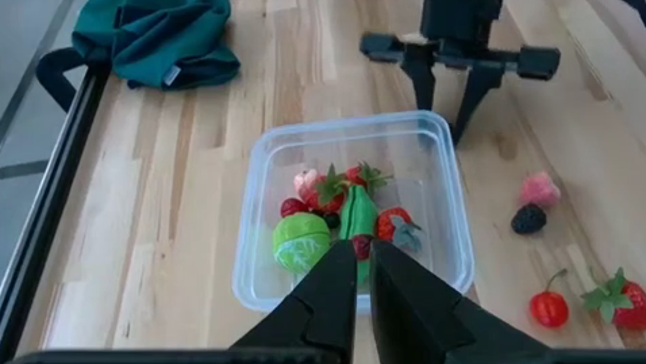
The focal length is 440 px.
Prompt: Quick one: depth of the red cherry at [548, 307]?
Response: about 30.8 cm

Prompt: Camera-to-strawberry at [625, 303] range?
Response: about 29.6 cm

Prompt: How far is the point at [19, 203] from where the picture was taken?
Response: about 171.8 cm

